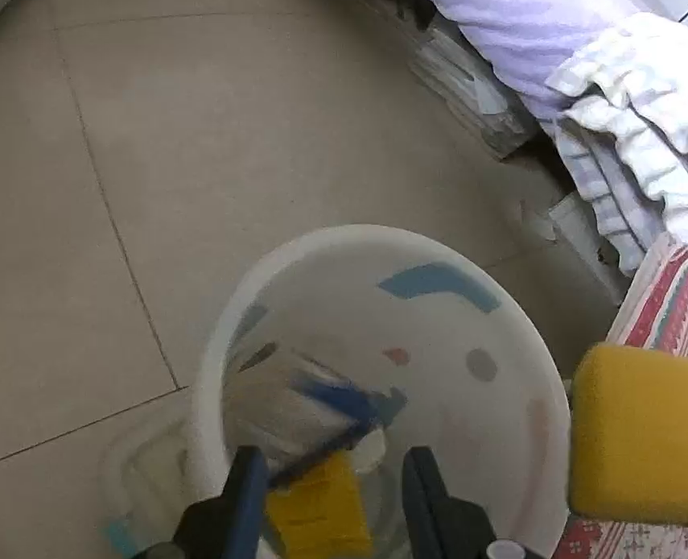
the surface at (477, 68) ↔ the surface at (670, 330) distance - 63 cm
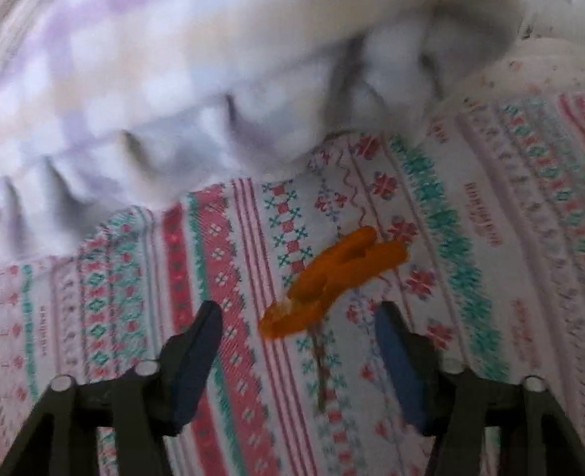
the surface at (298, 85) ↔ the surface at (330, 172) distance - 8 cm
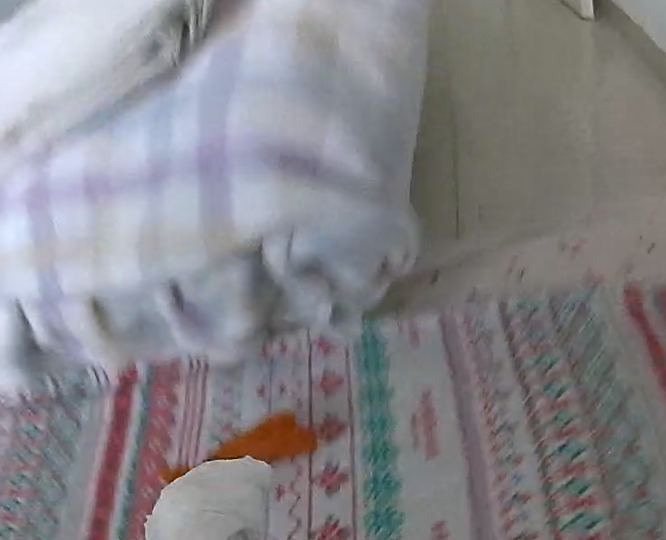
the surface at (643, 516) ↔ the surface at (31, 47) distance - 40 cm
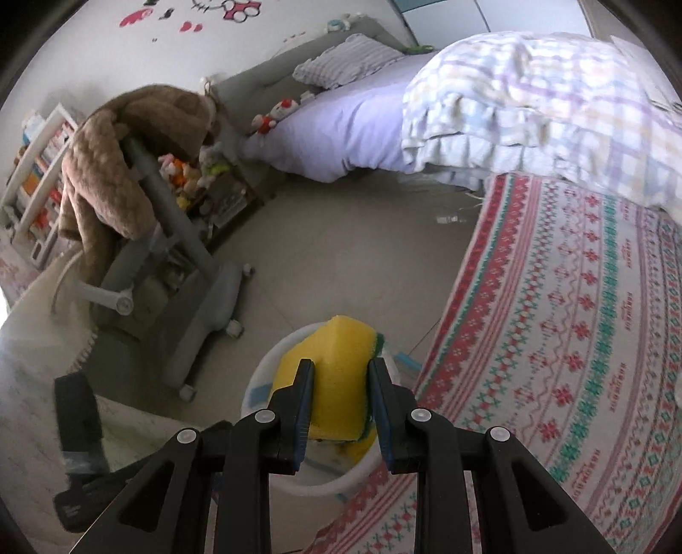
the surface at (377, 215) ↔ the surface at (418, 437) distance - 88 cm
